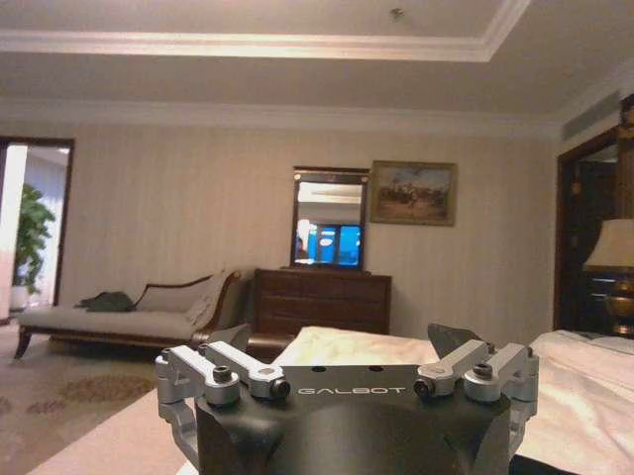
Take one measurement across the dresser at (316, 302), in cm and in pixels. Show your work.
True size ≈ 106.7 cm
Edge pixels: (255, 302), (389, 302)
Size in pixels = 389 - 255 = 134 px
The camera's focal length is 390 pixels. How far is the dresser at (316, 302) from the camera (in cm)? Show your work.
Distance from the camera = focal length * true size / size in pixels = 390 * 106.7 / 134 = 310.5 cm
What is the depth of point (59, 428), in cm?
195.5
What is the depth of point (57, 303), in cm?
366.4
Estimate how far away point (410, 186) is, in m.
3.563
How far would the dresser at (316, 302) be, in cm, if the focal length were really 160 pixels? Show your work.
Distance from the camera = focal length * true size / size in pixels = 160 * 106.7 / 134 = 127.4 cm
